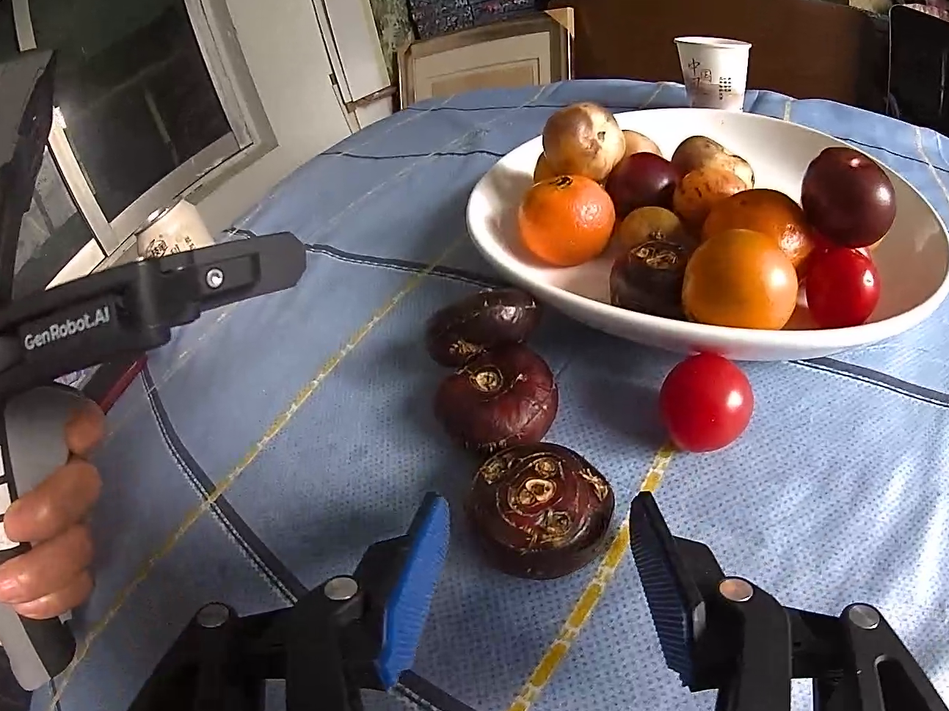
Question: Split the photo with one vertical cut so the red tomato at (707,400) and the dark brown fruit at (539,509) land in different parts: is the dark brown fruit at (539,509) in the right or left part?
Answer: Left

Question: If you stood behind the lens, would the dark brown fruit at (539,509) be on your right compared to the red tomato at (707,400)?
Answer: No

